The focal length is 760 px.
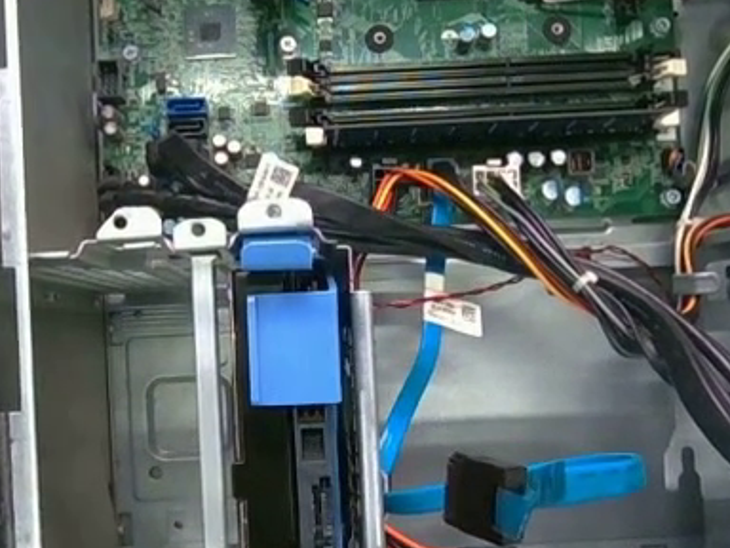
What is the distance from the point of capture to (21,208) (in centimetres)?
16.2

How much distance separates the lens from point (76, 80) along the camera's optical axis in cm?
28.0

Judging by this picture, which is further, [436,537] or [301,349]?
[436,537]

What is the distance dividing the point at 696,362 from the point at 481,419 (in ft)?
0.38

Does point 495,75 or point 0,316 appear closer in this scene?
point 0,316

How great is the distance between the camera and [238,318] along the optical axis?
0.575ft

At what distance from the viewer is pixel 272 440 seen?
17.7 centimetres

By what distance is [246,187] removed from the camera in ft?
0.83

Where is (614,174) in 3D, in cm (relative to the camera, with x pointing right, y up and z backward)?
(10.4, 4.1, -33.0)

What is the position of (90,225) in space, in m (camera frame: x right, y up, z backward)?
(-0.105, 0.019, -0.280)

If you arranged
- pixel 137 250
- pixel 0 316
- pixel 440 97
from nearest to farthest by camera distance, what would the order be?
pixel 0 316, pixel 137 250, pixel 440 97

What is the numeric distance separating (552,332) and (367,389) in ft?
0.58

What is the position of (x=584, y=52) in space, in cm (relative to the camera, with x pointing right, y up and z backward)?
(9.2, 9.3, -33.3)

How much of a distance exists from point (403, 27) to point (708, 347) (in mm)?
176

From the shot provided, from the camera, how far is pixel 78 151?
0.899ft

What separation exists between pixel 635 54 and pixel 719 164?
58mm

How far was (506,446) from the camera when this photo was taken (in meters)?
0.34

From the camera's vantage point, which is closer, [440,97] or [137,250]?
[137,250]

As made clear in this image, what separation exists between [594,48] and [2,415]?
27.9 centimetres

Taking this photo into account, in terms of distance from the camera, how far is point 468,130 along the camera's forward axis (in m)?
0.31

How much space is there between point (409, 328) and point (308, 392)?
0.17 m

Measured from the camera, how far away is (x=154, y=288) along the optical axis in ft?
1.02

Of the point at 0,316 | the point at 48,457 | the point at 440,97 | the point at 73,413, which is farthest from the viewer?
the point at 440,97
